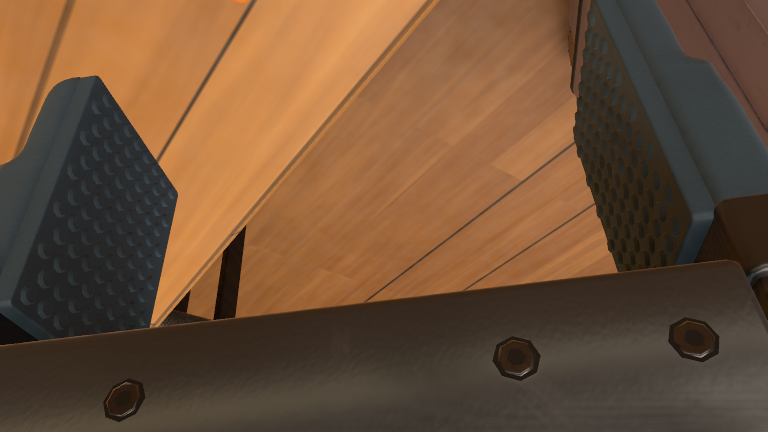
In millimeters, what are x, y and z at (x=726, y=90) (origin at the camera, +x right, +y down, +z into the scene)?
(51, -19, 89)

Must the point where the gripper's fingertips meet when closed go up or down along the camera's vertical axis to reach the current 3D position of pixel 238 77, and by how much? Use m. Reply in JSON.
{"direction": "up", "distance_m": 0.071}

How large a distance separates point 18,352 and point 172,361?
0.067ft

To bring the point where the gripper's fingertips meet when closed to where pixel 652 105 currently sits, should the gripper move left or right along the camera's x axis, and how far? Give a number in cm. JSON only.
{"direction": "right", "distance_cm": 4.7}

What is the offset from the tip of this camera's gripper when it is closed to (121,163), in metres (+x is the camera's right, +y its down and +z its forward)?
(-0.047, 0.013, -0.007)

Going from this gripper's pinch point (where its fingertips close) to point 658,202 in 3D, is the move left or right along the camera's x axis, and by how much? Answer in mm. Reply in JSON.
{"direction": "right", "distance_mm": 47}

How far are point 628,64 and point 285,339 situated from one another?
69 mm

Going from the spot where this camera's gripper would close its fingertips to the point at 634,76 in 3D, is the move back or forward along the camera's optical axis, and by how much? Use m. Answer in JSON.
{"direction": "back", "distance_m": 0.034}

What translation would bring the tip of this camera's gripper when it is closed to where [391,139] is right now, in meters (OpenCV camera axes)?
(0.026, -0.175, 1.433)

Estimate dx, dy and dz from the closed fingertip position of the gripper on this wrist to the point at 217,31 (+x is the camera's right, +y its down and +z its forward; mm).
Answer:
(-99, -94, 253)

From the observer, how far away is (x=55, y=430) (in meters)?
0.07

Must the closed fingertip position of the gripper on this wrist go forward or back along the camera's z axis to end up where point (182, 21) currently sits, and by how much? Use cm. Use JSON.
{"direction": "forward", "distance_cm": 24.7}

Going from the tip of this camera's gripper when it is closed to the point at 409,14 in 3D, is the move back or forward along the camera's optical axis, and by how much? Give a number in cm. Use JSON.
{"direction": "forward", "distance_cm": 25.0}

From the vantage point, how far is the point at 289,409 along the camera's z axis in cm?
6.3

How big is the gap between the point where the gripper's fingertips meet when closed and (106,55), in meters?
0.33

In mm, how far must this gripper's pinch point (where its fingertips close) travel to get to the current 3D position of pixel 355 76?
296

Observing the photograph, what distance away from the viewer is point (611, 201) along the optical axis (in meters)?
0.11

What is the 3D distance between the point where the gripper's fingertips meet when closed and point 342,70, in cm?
29.3

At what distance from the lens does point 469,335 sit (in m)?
0.07
